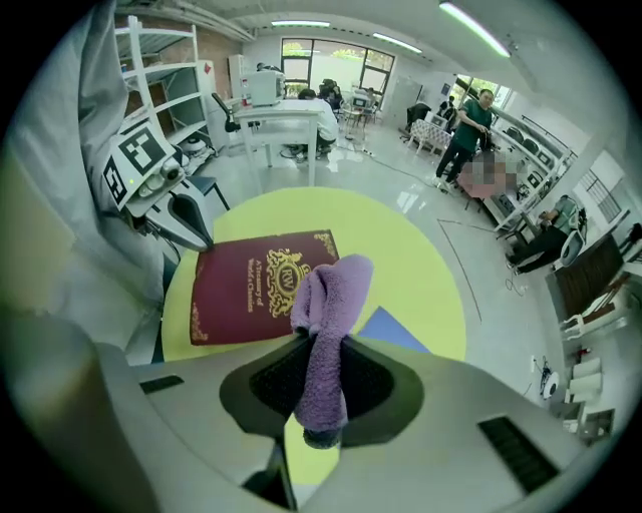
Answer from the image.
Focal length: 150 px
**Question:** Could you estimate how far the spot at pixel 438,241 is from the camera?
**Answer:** approx. 4.7 feet

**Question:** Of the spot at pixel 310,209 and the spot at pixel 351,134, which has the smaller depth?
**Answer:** the spot at pixel 310,209

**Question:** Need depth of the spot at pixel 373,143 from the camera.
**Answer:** approx. 8.6 feet

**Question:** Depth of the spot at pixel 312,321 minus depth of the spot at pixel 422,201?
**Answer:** approx. -5.5 feet

